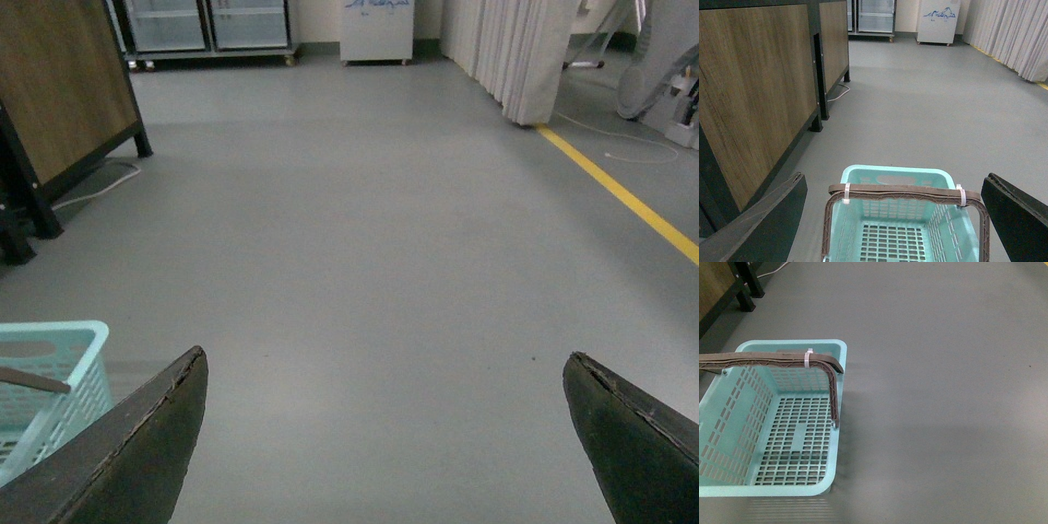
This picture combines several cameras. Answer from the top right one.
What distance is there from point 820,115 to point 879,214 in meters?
0.620

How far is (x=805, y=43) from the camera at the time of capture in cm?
88.3

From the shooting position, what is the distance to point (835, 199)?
1.201 feet

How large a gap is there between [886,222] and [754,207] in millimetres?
647

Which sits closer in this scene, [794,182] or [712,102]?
[794,182]

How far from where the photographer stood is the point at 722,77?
44.8 centimetres

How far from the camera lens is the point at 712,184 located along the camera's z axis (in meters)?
0.425

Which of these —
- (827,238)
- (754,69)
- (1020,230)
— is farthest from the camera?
(754,69)

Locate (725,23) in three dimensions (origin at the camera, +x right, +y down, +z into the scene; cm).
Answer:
(-31.0, -23.2, 45.4)

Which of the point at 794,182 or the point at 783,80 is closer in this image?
the point at 794,182

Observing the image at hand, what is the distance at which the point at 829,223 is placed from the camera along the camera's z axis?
36.4cm

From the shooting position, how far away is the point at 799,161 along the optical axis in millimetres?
879

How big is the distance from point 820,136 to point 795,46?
42.3cm

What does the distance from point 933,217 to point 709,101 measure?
61.0cm

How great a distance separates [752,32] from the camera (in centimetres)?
54.4

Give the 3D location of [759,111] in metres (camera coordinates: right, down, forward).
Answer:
(-0.307, -0.062, 0.583)

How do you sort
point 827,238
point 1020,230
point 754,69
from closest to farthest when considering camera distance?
point 1020,230 < point 827,238 < point 754,69

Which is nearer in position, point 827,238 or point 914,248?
point 827,238

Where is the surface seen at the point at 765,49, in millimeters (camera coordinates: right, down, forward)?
(-301, -237, 604)

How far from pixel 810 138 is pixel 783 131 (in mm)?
309

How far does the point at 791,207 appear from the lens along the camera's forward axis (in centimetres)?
8.5

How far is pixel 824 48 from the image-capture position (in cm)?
109.3

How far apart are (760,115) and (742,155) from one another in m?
0.127
